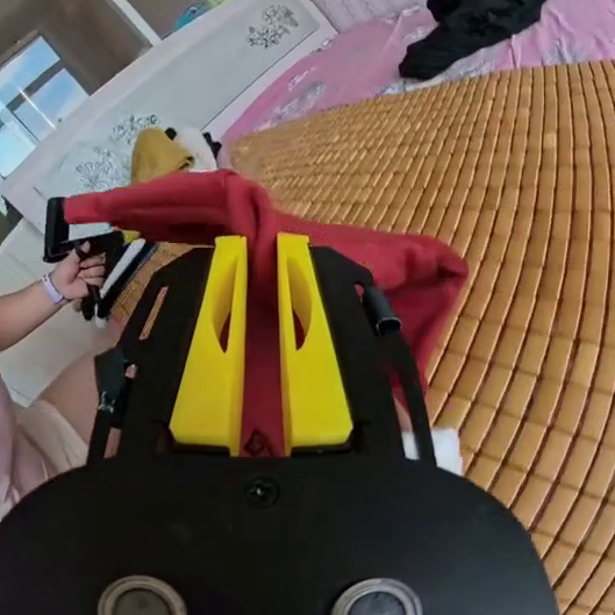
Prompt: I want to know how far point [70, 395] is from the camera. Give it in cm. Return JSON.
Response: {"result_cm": 56.9}

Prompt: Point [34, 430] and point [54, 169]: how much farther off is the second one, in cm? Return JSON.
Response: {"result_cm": 51.0}

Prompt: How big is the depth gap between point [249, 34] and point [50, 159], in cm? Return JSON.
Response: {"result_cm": 34.5}

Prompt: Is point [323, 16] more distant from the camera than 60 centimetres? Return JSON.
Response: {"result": true}

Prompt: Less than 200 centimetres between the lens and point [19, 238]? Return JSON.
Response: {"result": true}

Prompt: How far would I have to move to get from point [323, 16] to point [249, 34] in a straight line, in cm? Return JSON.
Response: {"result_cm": 61.4}

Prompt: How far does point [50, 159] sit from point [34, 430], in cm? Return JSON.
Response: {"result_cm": 109.5}

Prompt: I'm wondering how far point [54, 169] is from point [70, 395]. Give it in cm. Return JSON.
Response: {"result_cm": 98.6}

